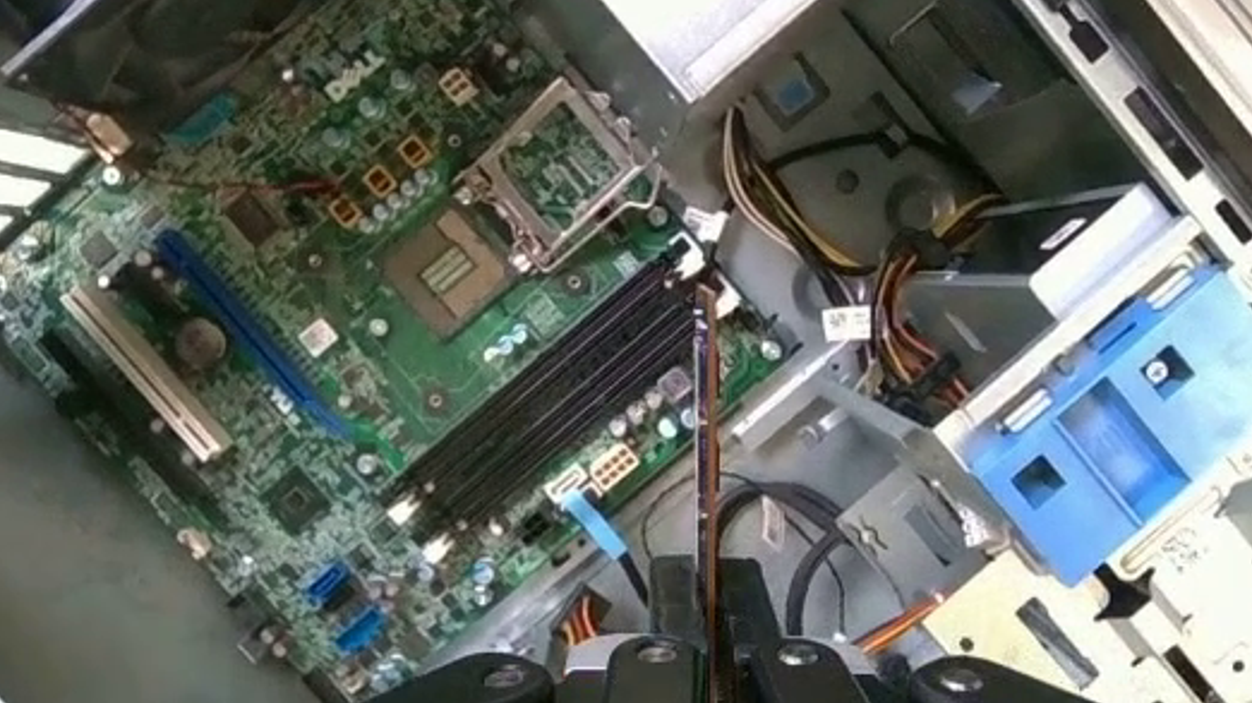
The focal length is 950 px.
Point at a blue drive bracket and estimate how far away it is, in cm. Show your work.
Position in the image: (1109, 428)
Edges: (1075, 350), (1190, 483)
Span in the image = sqrt((1190 - 1075)^2 + (483 - 350)^2) = 176 px
Actual span ≈ 4.4 cm
Depth = focal length * actual span / span in the image = 950 * 4.4 / 176 = 23.8 cm
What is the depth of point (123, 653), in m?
0.324
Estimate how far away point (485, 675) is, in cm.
10.8
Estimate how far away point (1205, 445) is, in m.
0.241
